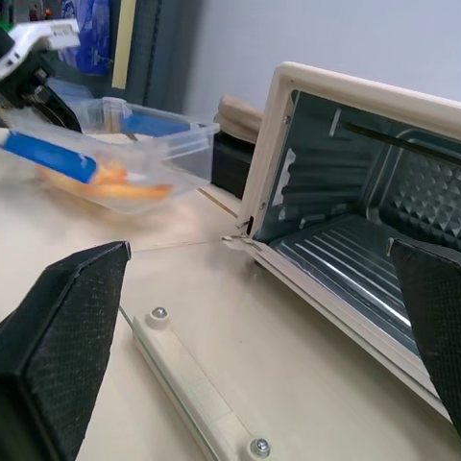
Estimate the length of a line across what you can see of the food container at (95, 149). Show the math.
True size: about 19.5 cm
Opposite edges: (11, 128), (209, 178)
Apparent size = sqrt((209 - 11)^2 + (178 - 128)^2) = 204 px
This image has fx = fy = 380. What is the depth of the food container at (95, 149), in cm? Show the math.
Depth = focal length * true size / apparent size = 380 * 19.5 / 204 = 36.3 cm
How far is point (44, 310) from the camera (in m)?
0.06
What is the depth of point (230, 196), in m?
0.54
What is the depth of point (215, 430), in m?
0.20
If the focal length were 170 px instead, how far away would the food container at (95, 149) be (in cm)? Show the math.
Depth = focal length * true size / apparent size = 170 * 19.5 / 204 = 16.2 cm
